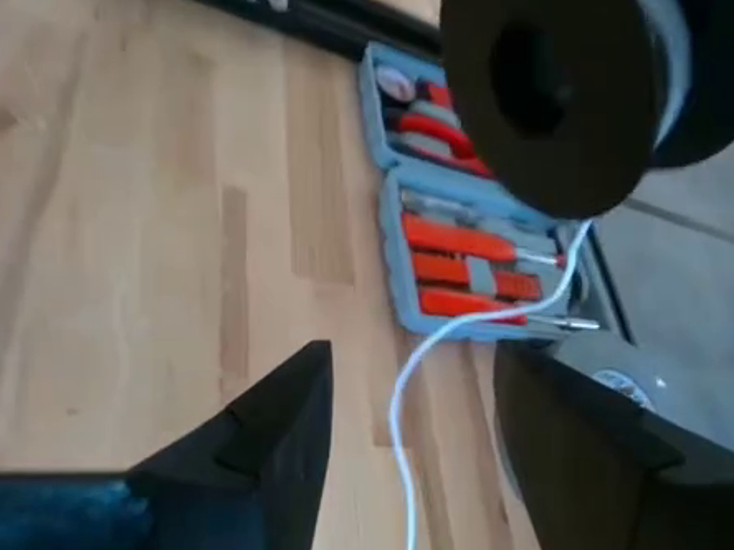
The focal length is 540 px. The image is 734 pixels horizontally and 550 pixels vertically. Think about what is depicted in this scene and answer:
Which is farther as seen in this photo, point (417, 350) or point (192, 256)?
point (417, 350)

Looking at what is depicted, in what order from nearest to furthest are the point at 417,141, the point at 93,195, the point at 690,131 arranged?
the point at 690,131, the point at 93,195, the point at 417,141

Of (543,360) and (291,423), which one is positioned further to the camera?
(543,360)

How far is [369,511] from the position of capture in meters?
0.28

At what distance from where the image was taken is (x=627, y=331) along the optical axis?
443 millimetres

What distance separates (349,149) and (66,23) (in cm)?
19.8

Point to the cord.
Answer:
(395, 407)

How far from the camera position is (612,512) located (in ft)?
0.21

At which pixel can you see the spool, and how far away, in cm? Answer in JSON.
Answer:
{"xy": [584, 81], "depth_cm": 10.4}

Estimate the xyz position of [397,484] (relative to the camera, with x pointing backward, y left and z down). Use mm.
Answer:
(-293, -17, 116)

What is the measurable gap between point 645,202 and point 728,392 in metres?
0.89

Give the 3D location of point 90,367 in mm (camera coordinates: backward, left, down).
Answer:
(-245, 128, 43)

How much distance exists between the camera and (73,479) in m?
0.03

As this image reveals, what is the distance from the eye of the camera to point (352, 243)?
1.181ft

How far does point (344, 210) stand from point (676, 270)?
2.36 meters

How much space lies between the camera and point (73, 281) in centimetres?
25.8

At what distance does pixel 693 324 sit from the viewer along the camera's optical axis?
215.6 centimetres

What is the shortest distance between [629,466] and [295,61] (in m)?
0.41

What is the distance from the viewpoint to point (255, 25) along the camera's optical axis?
412 mm
